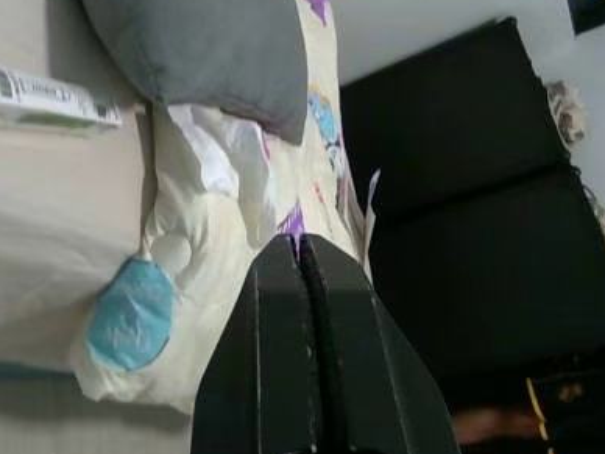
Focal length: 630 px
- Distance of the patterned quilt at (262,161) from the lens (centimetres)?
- 60.5 cm
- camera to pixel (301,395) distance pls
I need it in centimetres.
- 7.3 cm
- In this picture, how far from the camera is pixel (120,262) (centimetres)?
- 52.8 cm
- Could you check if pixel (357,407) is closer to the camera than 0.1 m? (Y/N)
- Y
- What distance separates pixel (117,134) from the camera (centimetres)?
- 54.8 cm
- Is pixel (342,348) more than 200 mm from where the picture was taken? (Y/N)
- N
